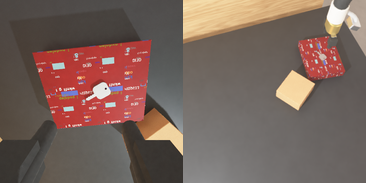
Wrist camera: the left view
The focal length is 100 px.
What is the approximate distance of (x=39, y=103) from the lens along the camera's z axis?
0.823ft

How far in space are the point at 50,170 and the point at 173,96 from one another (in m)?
0.42

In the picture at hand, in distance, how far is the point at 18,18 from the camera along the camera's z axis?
0.19 m

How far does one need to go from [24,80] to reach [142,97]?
9.70 inches

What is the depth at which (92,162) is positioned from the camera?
0.33 m

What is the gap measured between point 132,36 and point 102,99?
5.14 inches

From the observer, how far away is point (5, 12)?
188mm

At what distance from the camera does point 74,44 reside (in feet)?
0.66

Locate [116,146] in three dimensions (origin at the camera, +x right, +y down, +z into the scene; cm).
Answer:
(7.3, 16.3, 29.9)

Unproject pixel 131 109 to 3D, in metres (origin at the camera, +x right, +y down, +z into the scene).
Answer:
(0.081, 0.038, 0.208)

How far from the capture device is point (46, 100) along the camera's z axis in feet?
0.81

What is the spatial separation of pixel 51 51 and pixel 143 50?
149 mm

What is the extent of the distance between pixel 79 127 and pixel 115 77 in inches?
6.55

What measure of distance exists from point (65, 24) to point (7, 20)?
0.325ft

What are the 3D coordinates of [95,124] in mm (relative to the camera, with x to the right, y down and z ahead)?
(9, 72, 223)

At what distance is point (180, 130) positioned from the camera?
0.896 feet

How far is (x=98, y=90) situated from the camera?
19.0 centimetres

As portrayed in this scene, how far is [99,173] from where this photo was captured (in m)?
0.35
